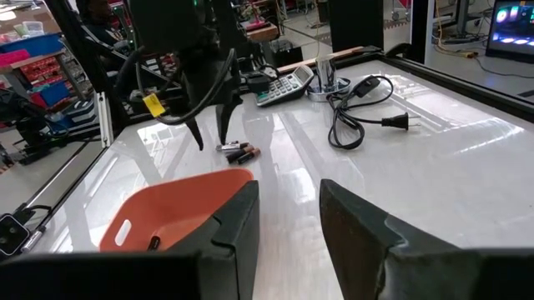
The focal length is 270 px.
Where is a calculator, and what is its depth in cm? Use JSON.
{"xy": [288, 87], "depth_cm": 62.0}
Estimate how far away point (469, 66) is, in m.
2.662
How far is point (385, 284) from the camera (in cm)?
6.1
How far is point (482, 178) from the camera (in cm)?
29.1
